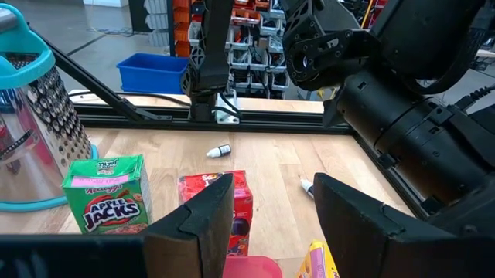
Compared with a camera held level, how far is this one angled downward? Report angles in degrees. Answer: 35°
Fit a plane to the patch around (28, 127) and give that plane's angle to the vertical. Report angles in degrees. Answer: 2°
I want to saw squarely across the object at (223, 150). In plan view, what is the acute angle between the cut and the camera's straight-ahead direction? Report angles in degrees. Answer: 22°
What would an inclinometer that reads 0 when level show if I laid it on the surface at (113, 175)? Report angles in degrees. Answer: 10°
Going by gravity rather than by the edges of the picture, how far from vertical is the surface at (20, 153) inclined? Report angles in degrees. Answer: 0°
